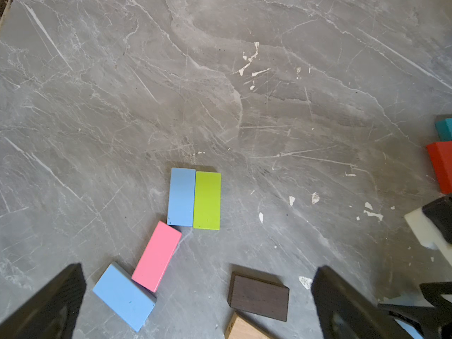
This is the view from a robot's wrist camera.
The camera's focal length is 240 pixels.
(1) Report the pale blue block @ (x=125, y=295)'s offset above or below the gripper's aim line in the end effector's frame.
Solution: 14.8 cm down
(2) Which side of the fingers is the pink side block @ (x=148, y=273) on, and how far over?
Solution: 4.7 cm to the left
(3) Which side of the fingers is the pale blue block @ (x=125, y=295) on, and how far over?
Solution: 6.9 cm to the left
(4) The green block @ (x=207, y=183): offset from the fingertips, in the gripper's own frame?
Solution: 1.6 cm to the right / 7.3 cm down / 16.4 cm forward
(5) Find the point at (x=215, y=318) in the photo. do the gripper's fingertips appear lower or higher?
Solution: higher
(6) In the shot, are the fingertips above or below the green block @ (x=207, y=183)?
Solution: below
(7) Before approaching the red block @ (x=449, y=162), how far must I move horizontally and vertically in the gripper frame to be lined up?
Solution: 32.2 cm to the right / 6.6 cm down
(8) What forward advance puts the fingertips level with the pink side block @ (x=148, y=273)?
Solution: 10.0 cm
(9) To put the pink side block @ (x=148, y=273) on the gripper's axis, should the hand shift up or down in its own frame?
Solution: down
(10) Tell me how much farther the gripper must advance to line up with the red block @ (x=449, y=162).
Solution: 19.3 cm
